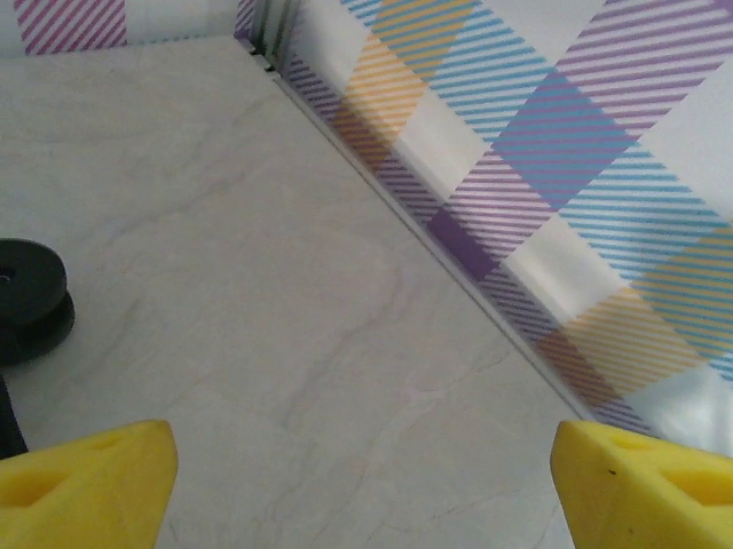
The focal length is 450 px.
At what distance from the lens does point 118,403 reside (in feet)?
0.86

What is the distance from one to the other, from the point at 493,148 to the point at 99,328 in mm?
359

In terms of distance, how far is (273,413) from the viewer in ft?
0.96

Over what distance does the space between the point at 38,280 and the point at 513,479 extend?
1.104 feet

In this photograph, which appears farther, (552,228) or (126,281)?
(552,228)

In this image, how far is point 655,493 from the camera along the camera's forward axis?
0.06 m

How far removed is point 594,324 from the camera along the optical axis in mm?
430

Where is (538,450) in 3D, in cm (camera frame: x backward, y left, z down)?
(-35.5, -14.2, 13.9)

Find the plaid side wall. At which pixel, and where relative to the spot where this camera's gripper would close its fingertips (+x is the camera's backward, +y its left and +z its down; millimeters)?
(550, 172), offset (-306, -169, -128)

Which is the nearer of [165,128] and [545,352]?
[165,128]

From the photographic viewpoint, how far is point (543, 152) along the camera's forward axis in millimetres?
395

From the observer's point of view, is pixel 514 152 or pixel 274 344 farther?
pixel 514 152

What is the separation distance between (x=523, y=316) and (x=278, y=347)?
283 mm

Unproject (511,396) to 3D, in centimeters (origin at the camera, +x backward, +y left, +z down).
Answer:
(-37.4, -12.6, 10.0)

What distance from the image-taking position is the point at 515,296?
1.564 ft

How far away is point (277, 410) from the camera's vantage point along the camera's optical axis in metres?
0.29

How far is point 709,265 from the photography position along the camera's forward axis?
1.133 feet

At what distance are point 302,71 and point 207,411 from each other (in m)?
0.43
